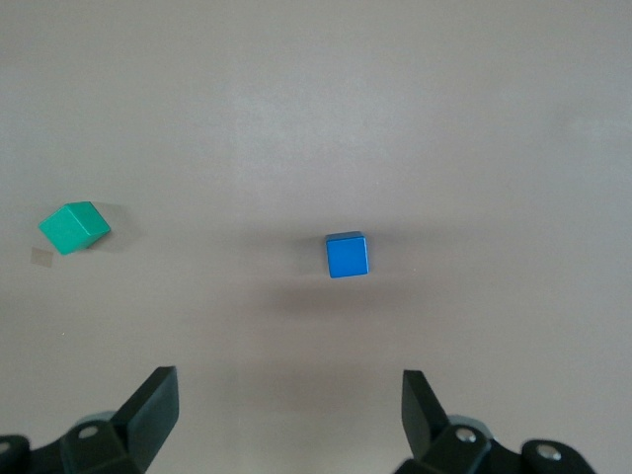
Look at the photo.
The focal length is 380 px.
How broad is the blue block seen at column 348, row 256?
It measures about 1.9in.
